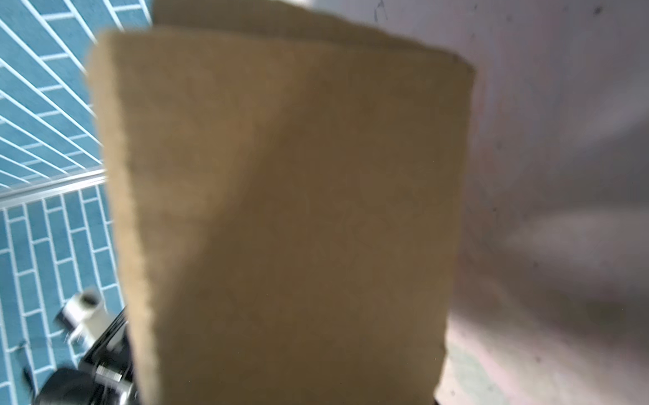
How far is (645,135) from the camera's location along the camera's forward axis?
6.6cm

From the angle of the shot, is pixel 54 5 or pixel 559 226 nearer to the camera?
pixel 559 226

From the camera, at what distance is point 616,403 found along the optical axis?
0.279 feet

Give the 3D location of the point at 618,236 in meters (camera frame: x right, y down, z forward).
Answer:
(0.074, 0.008, 0.074)

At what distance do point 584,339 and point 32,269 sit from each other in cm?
97.7

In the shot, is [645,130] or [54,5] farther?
[54,5]

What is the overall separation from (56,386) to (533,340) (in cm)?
50.4

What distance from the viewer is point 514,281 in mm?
107

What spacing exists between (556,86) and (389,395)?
8.5 centimetres

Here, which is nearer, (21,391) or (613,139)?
(613,139)

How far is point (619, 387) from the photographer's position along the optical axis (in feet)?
0.27

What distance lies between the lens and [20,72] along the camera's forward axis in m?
0.40

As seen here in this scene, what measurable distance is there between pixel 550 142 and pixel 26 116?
2.362 feet

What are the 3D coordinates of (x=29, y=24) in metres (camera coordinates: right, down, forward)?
(-0.378, -0.214, 0.351)

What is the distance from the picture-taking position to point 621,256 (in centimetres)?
7.5

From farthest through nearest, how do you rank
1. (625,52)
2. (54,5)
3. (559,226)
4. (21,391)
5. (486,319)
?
(21,391), (54,5), (486,319), (559,226), (625,52)

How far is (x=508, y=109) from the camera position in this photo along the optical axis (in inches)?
3.63

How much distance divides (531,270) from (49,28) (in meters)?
0.56

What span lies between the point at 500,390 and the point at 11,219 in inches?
39.68

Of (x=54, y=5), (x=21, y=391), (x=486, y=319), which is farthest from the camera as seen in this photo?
(x=21, y=391)

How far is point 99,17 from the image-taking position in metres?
0.38

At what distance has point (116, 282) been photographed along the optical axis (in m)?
0.69

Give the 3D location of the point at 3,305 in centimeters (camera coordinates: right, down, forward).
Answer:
(-75.1, 22.6, 62.3)
